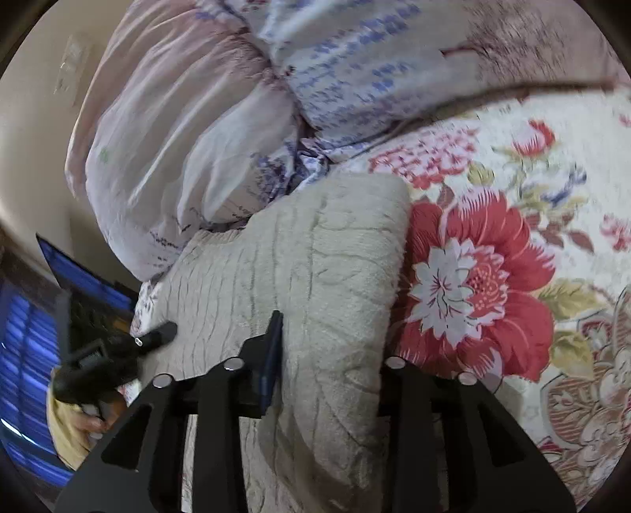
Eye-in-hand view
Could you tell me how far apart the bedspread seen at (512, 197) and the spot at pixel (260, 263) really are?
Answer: About 6.3 inches, straight-line.
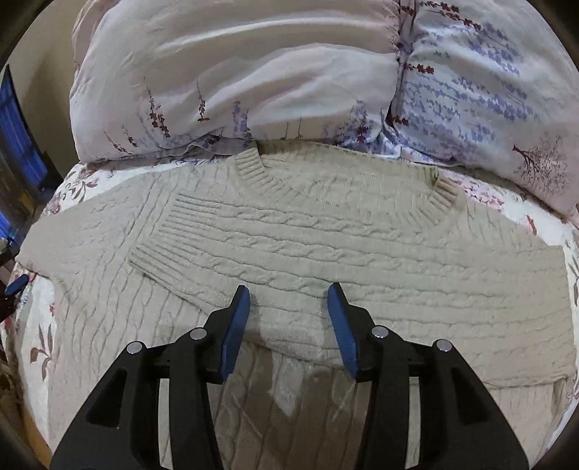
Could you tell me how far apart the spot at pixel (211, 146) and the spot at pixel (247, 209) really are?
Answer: About 4.4 inches, straight-line.
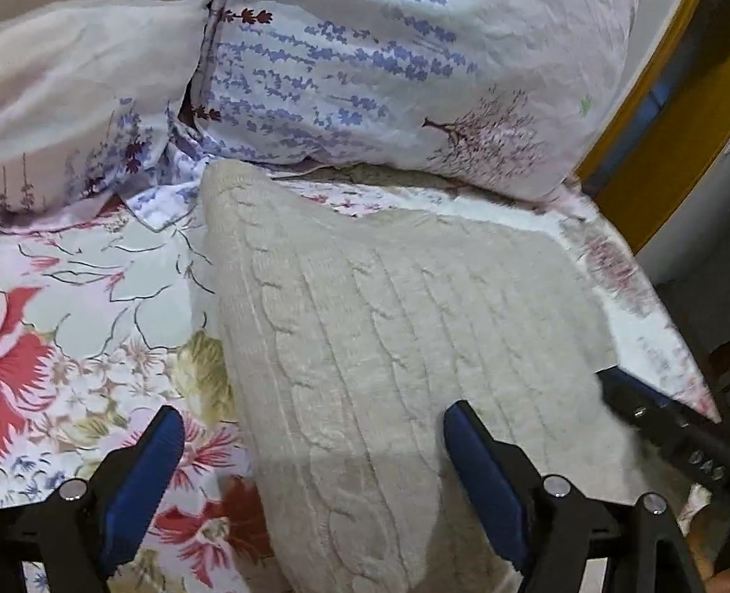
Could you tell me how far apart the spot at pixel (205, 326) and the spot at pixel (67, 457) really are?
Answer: About 3.2 inches, straight-line.
